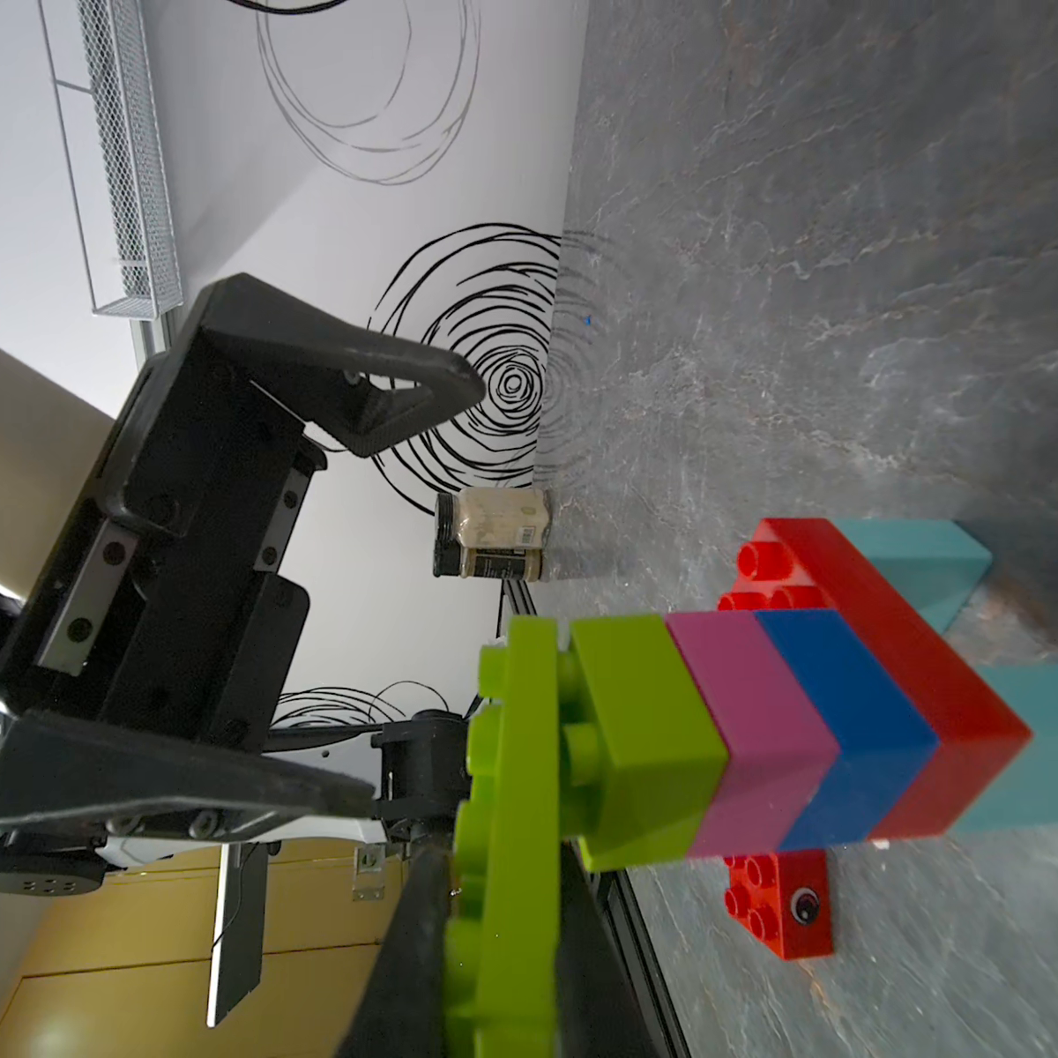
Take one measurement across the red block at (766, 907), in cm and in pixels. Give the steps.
Real size: about 3.6 cm
Edge pixels: (726, 911), (830, 902)
Size in pixels = sqrt((830 - 726)^2 + (911 - 902)^2) = 104 px
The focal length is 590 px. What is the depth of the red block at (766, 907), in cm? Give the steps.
Depth = focal length * real size / size in pixels = 590 * 3.6 / 104 = 20.4 cm
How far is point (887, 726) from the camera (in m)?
0.102
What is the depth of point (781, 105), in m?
0.235
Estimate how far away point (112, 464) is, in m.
0.157
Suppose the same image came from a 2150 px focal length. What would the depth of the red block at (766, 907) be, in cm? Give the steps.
Depth = focal length * real size / size in pixels = 2150 * 3.6 / 104 = 74.4 cm
